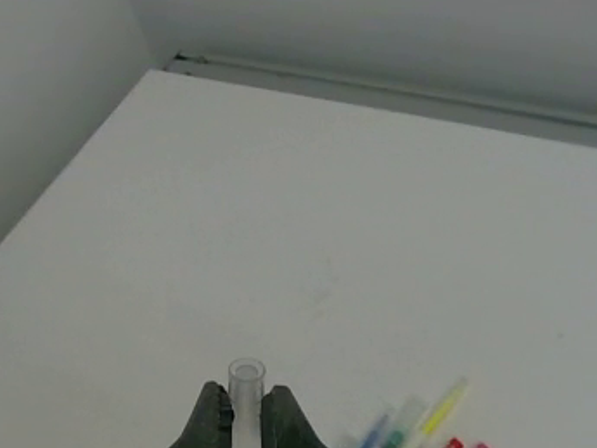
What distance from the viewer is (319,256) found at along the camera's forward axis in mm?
579

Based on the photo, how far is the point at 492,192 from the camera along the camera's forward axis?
1.915 feet

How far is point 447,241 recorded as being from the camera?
1.839ft

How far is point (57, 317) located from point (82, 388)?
0.281ft

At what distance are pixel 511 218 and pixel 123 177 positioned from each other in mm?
385

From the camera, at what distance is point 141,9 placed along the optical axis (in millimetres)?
885

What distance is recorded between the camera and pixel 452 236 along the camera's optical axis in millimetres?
563

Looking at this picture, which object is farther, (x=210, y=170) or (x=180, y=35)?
(x=180, y=35)

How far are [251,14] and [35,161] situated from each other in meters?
0.309

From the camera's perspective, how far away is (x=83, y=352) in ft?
1.864

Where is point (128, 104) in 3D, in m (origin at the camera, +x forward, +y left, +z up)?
(0.790, 0.196, 0.136)

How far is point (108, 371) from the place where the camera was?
55.0 cm

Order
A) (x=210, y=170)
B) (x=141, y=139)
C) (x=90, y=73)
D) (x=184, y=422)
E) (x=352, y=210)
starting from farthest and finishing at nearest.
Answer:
(x=90, y=73)
(x=141, y=139)
(x=210, y=170)
(x=352, y=210)
(x=184, y=422)

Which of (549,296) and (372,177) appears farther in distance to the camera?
(372,177)

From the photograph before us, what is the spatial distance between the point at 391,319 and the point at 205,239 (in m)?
0.195

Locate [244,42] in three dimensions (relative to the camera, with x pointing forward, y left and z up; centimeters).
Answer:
(83.5, 6.5, 21.5)

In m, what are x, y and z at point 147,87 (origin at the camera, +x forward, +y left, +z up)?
(0.803, 0.176, 0.158)

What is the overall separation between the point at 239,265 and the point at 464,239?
0.189 m

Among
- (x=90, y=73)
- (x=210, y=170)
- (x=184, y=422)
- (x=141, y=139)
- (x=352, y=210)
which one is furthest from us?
(x=90, y=73)

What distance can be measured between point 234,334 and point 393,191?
0.190 meters

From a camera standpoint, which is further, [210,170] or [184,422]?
[210,170]

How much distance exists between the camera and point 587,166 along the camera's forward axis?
58.0 cm

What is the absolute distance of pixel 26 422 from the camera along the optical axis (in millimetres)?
533
